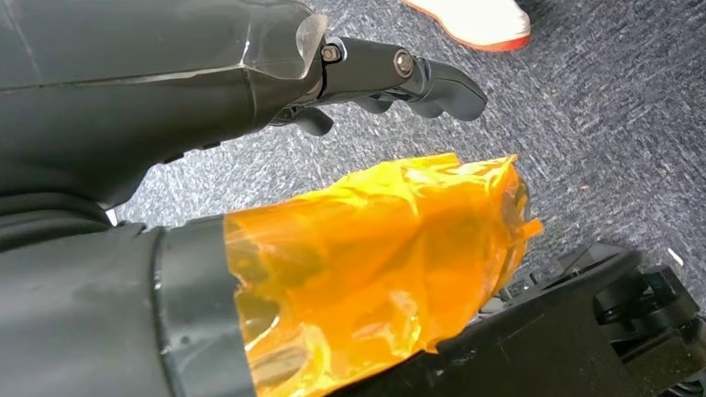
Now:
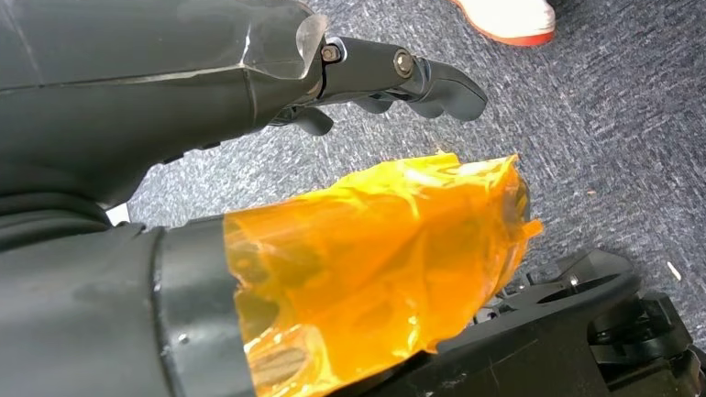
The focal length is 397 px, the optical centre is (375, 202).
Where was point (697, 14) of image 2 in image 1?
[665, 6]
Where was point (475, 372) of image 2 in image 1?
[484, 349]
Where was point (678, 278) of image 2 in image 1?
[680, 263]
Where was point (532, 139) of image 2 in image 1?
[520, 141]
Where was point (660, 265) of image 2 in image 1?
[661, 252]
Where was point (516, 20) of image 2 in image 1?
[493, 26]
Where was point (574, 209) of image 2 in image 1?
[569, 205]
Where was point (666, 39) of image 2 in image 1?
[638, 33]
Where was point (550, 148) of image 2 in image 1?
[539, 147]
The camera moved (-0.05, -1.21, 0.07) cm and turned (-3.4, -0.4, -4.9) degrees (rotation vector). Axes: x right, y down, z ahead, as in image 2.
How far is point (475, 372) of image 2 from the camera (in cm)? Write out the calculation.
Same point in image 1: (484, 349)
Lens distortion: small
With the camera's turn undone = (484, 349) rotated by (3.4, 0.4, 4.9) degrees = (473, 332)
Parallax in y = 332 - 372 = -40 px
Pixels from centre = 332 - 202 = 130 px
Depth = (focal length * move down - pixels from centre * move ahead) / parallax = (397 * (-1.21) - 130 * 0.07) / (-40) = (-480.37 - 9.1) / (-40) = -489.47 / (-40) = 12.2 cm
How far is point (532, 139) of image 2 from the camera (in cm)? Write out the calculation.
Same point in image 1: (520, 141)
Lens distortion: small
With the camera's turn undone = (520, 141) rotated by (3.4, 0.4, 4.9) degrees = (530, 129)
Parallax in y = 129 - 139 = -10 px
Pixels from centre = 129 - 202 = -73 px
Depth = (focal length * move down - pixels from centre * move ahead) / parallax = (397 * (-1.21) - (-73) * 0.07) / (-10) = (-480.37 - (-5.11)) / (-10) = -475.26 / (-10) = 47.5 cm
